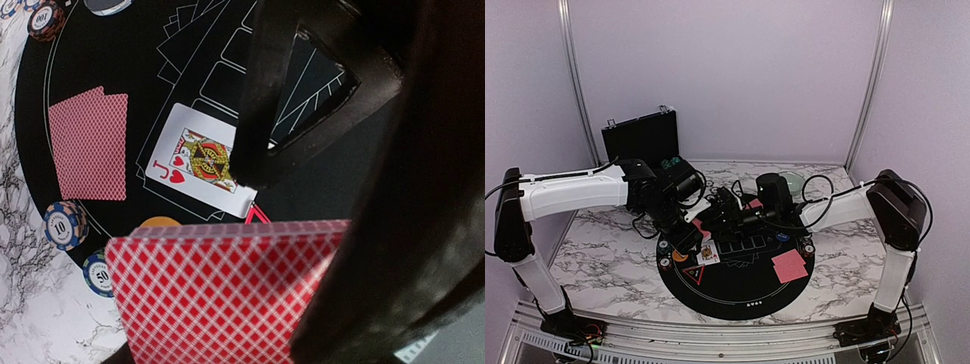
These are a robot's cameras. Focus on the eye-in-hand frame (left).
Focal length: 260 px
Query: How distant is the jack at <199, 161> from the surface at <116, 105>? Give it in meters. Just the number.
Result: 0.085
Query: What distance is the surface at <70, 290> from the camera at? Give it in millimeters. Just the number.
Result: 202
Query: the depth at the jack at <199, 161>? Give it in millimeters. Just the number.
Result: 195
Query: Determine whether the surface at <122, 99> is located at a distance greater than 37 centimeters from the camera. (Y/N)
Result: N.
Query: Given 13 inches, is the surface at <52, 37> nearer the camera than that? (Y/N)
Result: Y.
